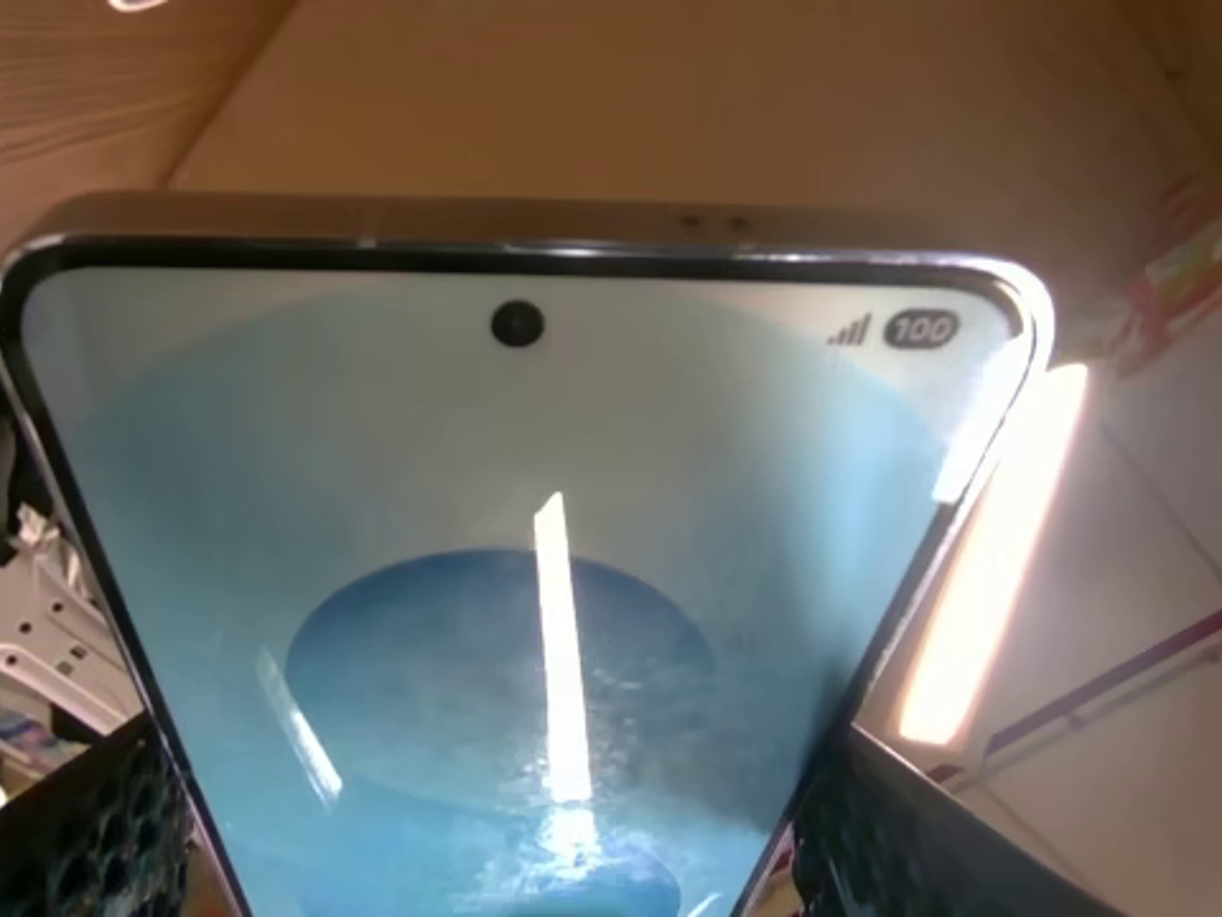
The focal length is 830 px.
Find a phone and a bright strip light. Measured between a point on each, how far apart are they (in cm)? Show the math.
Phone: pixel (512, 487), depth ≈ 6.6 cm
Bright strip light: pixel (1006, 523), depth ≈ 241.3 cm
Offset across the image ≈ 151.5 cm
Depth offset = 241.3 - 6.6 = 234.7 cm
Distance = √(offset across the image² + depth offset²) = √(151.5² + 234.7²) = 279.3 cm
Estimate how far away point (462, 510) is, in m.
0.067
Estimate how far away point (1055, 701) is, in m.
2.864
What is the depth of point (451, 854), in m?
0.095
